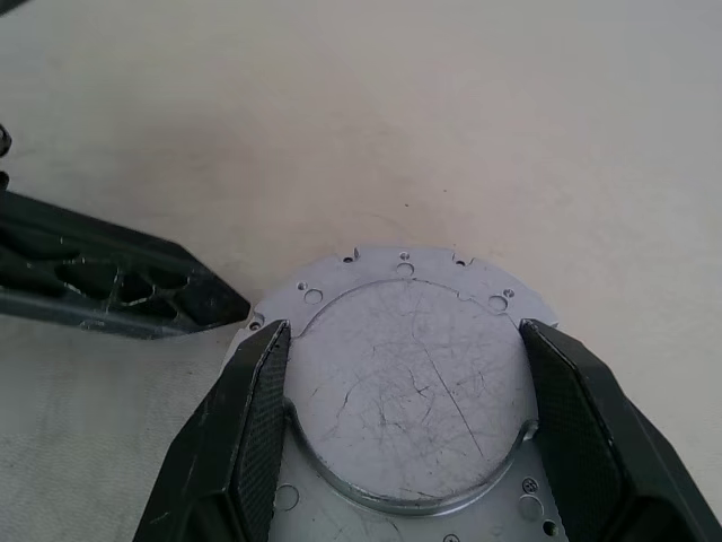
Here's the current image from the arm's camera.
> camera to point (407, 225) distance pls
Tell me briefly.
Close to 6.9 inches.
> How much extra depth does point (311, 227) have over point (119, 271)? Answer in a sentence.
My estimate is 2.4 inches.
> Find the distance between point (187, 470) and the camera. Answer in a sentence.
It's roughly 2.5 inches from the lens.
